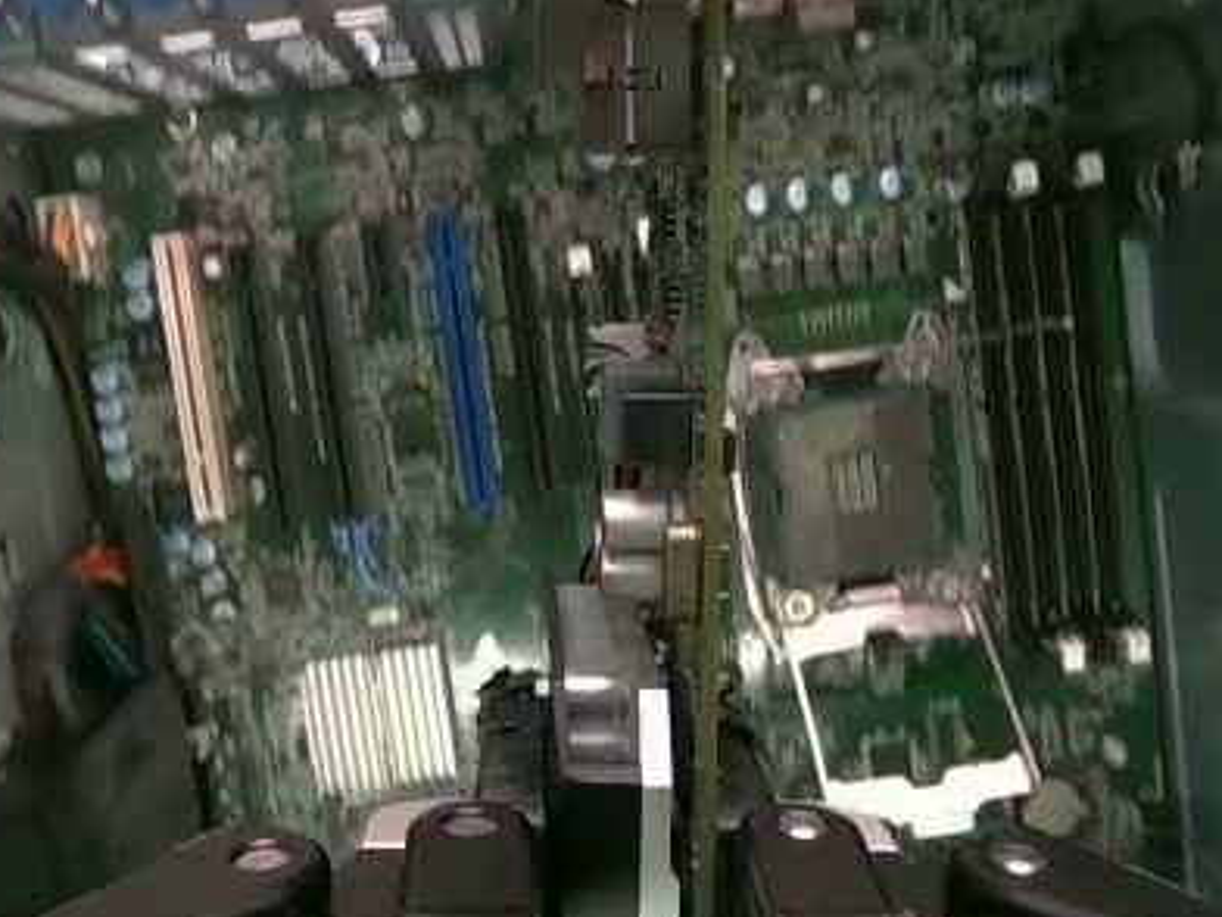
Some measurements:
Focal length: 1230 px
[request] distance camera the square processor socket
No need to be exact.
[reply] about 38 cm
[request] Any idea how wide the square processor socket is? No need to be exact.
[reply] about 5 cm
